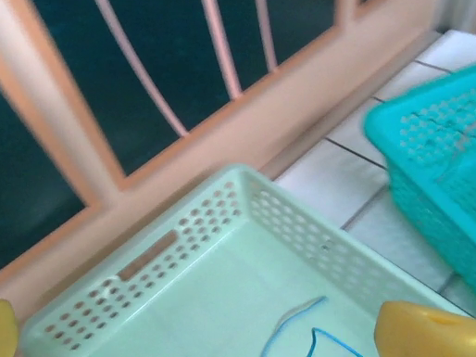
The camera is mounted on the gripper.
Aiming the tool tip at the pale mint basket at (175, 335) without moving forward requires 1.7 centimetres left and 21.0 centimetres down.
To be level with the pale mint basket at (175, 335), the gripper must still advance 17.9 centimetres.
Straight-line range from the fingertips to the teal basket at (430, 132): 36.9 centimetres.
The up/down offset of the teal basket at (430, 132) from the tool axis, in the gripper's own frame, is 4.2 centimetres down.
